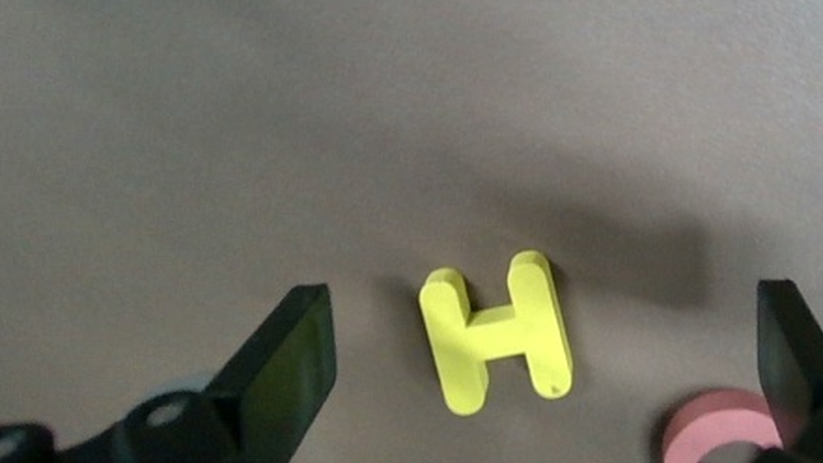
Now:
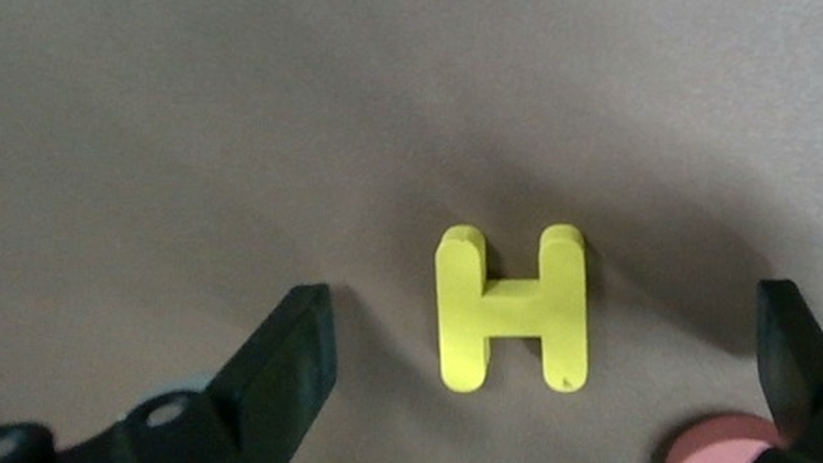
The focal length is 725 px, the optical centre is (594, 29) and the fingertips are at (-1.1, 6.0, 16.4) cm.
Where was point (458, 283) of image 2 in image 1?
[444, 321]
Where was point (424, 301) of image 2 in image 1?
[415, 332]
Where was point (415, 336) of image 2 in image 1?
[410, 363]
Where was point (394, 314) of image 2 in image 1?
[387, 346]
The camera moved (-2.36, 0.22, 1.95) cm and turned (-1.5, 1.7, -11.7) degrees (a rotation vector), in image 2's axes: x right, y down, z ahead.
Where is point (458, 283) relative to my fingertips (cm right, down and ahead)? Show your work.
Match in image 1: (444, 321)
Lens distortion: small
Corrected for the turn = (444, 321) rotated by (1.5, -1.7, 11.7) degrees = (369, 263)
Parallax in x = 369 - 458 = -89 px
Pixels from centre = 369 - 594 = -225 px
Depth = (focal length * move right - pixels from centre * move ahead) / parallax = (725 * (-2.36) - (-225) * 1.95) / (-89) = (-1711 - (-438.75)) / (-89) = -1272.25 / (-89) = 14.3 cm
Right of the camera = (x - centre x) * depth / focal length = (458 - 594) * 14.3 / 725 = -2.7 cm
Down from the camera = (y - centre y) * depth / focal length = (283 - 29) * 14.3 / 725 = 5.0 cm
From the fingertips = (right, down, depth) - fingertips = (-2.7, 5.0, 14.3) - (-1.1, 6.0, 16.4) = (-1.6, -1.0, -2.1) cm
Between the fingers? maybe
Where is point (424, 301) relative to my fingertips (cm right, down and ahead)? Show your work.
Match in image 1: (415, 332)
Lens distortion: small
Corrected for the turn = (415, 332) rotated by (1.5, -1.7, 11.7) degrees = (338, 268)
Parallax in x = 338 - 424 = -86 px
Pixels from centre = 338 - 594 = -256 px
Depth = (focal length * move right - pixels from centre * move ahead) / parallax = (725 * (-2.36) - (-256) * 1.95) / (-86) = (-1711 - (-499.2)) / (-86) = -1211.8 / (-86) = 14.1 cm
Right of the camera = (x - centre x) * depth / focal length = (424 - 594) * 14.1 / 725 = -3.3 cm
Down from the camera = (y - centre y) * depth / focal length = (301 - 29) * 14.1 / 725 = 5.3 cm
From the fingertips = (right, down, depth) - fingertips = (-3.3, 5.3, 14.1) - (-1.1, 6.0, 16.4) = (-2.2, -0.7, -2.3) cm
Between the fingers? maybe
